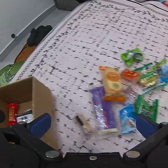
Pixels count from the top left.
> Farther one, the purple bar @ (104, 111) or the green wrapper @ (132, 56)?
The green wrapper.
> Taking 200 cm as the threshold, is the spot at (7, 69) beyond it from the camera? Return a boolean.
False
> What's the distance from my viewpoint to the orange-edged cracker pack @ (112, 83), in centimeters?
Around 29.1 cm.
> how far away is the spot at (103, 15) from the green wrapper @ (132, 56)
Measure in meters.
Around 0.229 m.
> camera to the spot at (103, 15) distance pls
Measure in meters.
Around 0.456 m.
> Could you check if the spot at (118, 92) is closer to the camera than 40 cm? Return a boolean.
True
